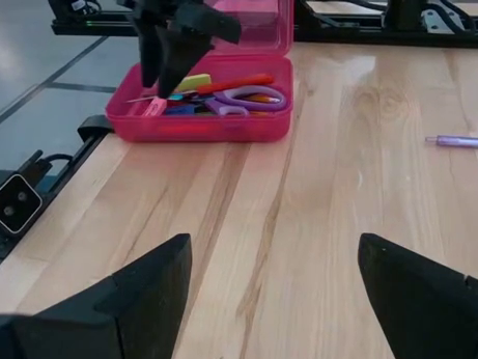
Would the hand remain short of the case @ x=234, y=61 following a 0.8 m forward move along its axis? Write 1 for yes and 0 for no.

0

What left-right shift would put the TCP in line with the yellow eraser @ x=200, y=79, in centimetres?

6.5 cm left

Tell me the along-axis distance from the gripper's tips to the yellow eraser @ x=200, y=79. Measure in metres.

0.364 m

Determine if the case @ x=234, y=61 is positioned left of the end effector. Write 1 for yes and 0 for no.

1

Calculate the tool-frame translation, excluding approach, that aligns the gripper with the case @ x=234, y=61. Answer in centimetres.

2.0 cm left; 5.7 cm up

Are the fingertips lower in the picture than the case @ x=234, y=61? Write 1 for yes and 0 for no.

1

